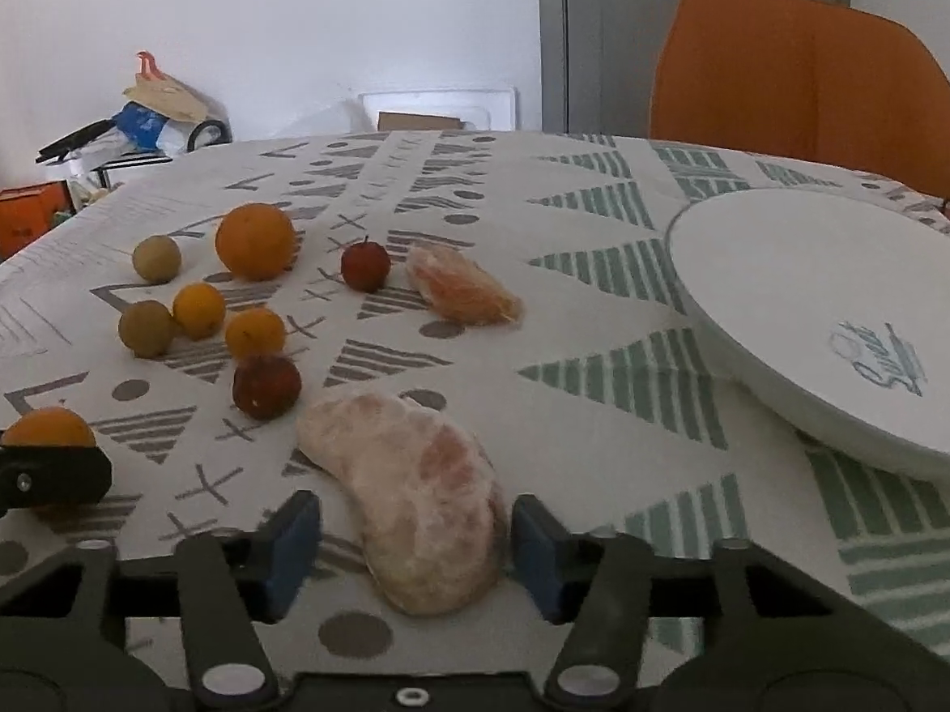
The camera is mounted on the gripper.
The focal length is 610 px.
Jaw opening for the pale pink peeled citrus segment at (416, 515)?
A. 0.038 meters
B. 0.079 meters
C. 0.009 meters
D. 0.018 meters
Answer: A. 0.038 meters
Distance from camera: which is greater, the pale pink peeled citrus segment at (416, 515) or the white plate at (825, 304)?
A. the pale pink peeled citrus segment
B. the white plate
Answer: B. the white plate
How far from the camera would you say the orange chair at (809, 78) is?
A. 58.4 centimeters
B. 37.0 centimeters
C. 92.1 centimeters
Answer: A. 58.4 centimeters
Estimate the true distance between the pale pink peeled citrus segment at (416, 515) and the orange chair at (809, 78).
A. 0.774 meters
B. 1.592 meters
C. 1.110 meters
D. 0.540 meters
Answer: A. 0.774 meters
